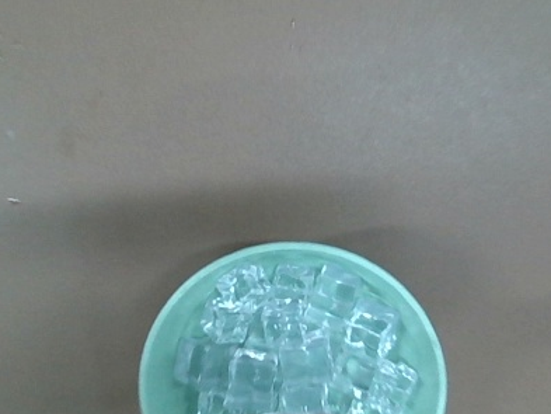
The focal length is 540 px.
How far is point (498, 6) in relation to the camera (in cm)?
25.8

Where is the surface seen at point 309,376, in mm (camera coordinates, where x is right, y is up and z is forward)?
(17, -83, 261)

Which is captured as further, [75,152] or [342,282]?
[75,152]

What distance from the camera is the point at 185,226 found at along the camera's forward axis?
0.923 feet

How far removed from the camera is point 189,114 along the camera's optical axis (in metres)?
0.276

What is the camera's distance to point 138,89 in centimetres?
27.7

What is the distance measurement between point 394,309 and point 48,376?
7.47 inches

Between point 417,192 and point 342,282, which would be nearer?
point 342,282

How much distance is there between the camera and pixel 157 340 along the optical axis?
237 mm

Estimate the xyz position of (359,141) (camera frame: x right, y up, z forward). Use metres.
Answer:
(0.042, 0.032, 0.270)

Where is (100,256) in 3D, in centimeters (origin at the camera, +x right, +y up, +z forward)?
(-8.9, -2.6, 28.7)

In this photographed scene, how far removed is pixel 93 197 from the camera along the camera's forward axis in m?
0.284

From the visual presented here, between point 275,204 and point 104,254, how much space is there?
92 mm

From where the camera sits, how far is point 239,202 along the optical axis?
278 millimetres

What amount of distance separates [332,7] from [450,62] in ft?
0.205

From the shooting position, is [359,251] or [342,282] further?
[359,251]

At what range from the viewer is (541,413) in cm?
27.5

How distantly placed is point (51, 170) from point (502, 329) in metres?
0.246

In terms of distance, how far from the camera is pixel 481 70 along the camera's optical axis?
0.261 m

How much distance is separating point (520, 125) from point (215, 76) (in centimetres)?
15.2
